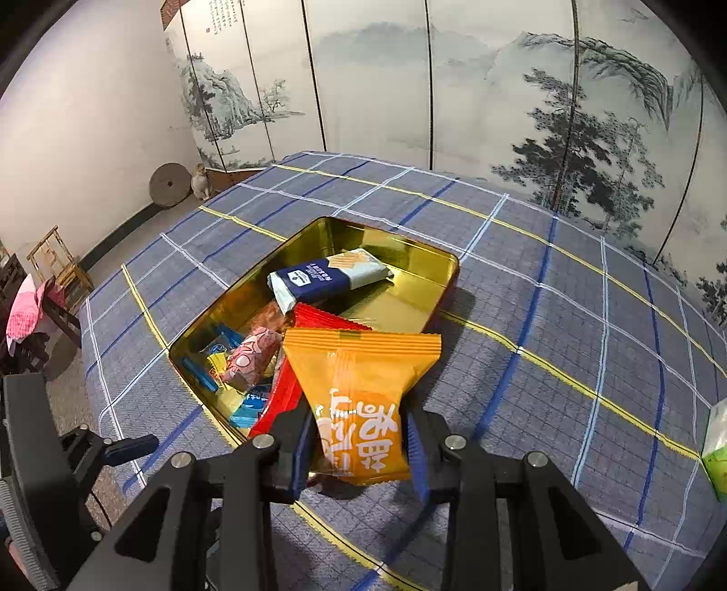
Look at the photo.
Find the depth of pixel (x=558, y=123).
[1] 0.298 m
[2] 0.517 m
2
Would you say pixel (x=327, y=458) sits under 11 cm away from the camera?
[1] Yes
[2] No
1
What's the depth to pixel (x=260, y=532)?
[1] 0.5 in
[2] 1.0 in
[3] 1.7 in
3
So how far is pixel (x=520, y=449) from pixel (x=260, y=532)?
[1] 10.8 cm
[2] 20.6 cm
2
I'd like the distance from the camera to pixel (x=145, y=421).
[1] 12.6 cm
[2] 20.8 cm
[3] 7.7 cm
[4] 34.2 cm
2
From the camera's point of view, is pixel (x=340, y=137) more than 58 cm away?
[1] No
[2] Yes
2
